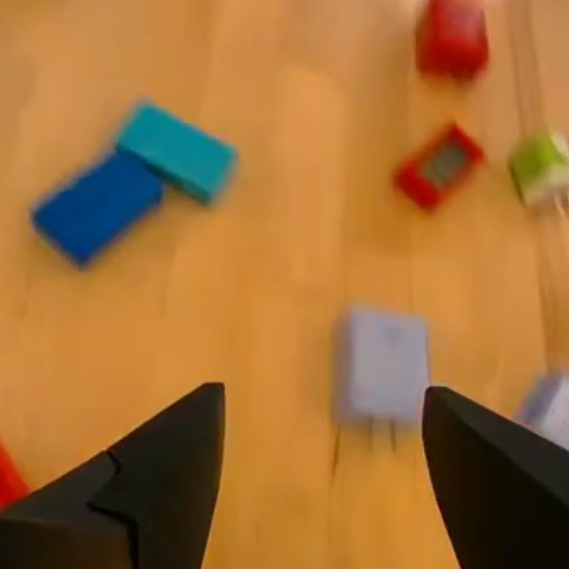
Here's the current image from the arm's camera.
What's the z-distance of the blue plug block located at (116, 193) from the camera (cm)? 28.1
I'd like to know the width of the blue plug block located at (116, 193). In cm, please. 3.5
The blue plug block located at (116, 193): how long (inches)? 2.4
